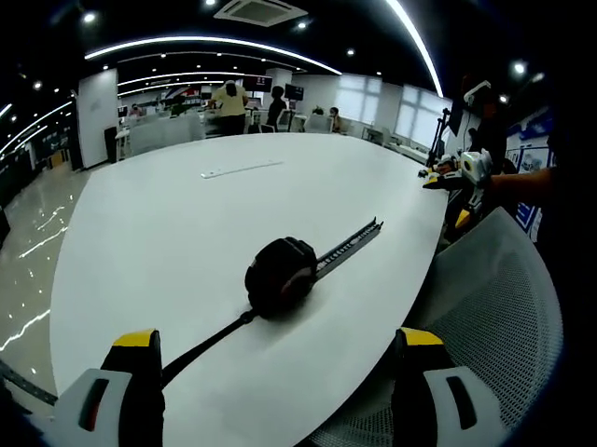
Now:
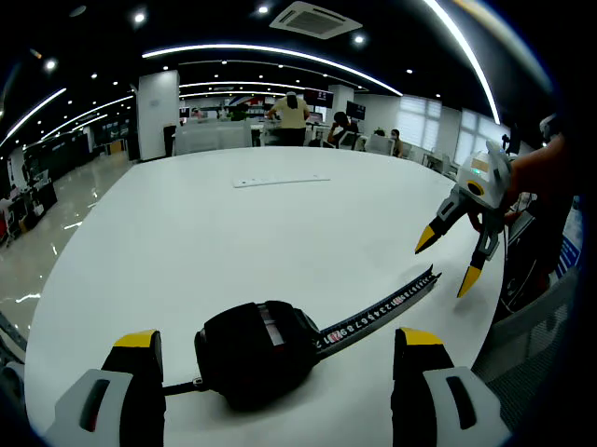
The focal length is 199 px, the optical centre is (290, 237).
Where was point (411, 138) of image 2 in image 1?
[350, 113]
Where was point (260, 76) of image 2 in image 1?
[198, 66]
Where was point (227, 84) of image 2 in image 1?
[164, 77]
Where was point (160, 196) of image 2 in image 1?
[137, 196]
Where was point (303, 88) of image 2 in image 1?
[240, 74]
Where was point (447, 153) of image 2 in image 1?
[387, 125]
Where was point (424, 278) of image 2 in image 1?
[371, 226]
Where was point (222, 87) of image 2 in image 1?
[159, 80]
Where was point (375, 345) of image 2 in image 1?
[347, 272]
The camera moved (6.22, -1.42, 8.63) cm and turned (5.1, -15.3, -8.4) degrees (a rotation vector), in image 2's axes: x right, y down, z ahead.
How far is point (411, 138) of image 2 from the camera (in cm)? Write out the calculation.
In image 1: (350, 113)
Lens distortion: too large to triangulate
Estimated depth ≈ 466.3 cm
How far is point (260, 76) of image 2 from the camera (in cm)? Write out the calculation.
In image 1: (198, 66)
Lens distortion: too large to triangulate
Estimated depth ≈ 508.6 cm
